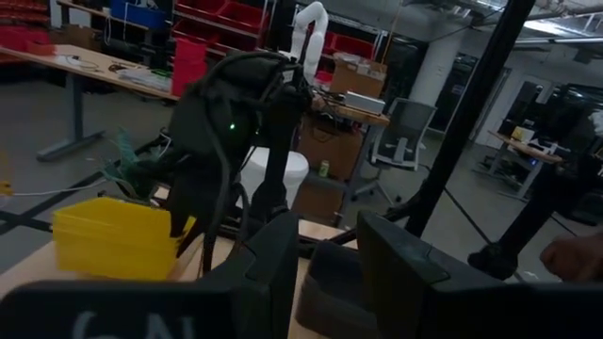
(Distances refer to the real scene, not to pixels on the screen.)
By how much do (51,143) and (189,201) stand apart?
3015mm

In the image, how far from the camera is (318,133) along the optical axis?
2526 mm

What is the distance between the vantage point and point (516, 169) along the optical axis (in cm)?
490.2

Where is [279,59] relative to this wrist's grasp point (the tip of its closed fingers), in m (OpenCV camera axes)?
(-0.038, -0.148, 0.240)

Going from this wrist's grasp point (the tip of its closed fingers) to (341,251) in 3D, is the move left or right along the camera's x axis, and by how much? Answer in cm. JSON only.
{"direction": "right", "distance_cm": 7.3}

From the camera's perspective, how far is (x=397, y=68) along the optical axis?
528.9 cm

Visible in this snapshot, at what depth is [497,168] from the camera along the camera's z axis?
5.12 meters

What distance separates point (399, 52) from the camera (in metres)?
5.22

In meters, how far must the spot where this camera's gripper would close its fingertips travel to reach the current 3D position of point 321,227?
0.84

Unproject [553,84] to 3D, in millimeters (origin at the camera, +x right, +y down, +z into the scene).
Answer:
(4242, -1494, 5115)

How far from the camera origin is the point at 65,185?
2167mm

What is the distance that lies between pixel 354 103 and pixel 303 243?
1.69 m

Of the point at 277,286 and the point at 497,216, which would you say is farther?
the point at 497,216

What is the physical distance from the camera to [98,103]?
3584mm

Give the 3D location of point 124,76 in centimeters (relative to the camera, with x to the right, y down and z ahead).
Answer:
(-129.1, -69.1, 218.5)

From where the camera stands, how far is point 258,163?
5.741 ft

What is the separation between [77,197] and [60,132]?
3.656 feet

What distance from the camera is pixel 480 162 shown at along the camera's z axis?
538.2 cm

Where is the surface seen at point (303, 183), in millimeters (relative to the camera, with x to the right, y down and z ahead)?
(3, 90, 2525)

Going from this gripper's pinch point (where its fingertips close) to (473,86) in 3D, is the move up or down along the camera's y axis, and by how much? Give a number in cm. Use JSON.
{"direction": "up", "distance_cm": 18.8}

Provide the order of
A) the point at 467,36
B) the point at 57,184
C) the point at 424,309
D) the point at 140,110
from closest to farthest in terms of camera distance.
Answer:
1. the point at 424,309
2. the point at 57,184
3. the point at 140,110
4. the point at 467,36

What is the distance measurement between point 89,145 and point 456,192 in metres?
4.34

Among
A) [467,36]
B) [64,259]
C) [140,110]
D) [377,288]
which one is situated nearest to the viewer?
[377,288]

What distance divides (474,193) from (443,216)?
124.0 cm

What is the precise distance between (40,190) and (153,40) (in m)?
2.68

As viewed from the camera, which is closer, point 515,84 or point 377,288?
point 377,288

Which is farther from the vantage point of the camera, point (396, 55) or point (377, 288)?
point (396, 55)
